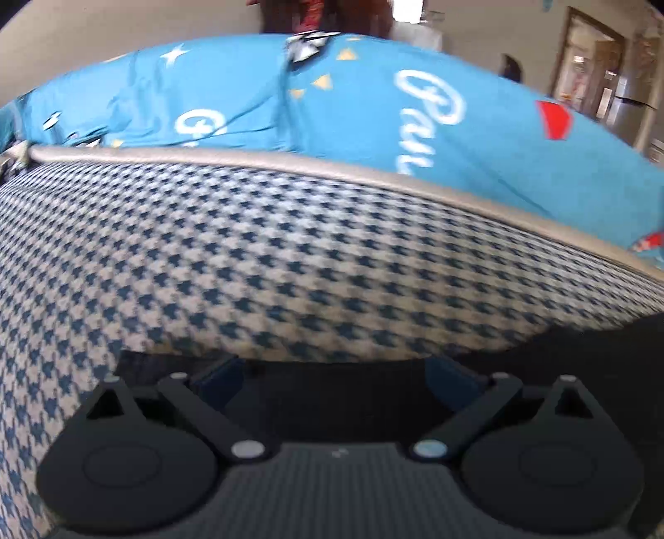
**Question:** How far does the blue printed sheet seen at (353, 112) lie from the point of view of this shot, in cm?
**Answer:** ~33.0 centimetres

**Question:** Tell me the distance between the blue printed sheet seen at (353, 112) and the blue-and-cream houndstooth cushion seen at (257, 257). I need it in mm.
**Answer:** ~219 millimetres

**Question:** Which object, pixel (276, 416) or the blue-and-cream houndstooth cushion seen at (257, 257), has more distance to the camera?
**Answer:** the blue-and-cream houndstooth cushion seen at (257, 257)

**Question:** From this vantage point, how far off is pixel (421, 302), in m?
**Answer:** ~0.234 metres

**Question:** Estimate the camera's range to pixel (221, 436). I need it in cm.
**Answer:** ~6.3 centimetres

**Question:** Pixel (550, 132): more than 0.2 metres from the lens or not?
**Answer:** yes

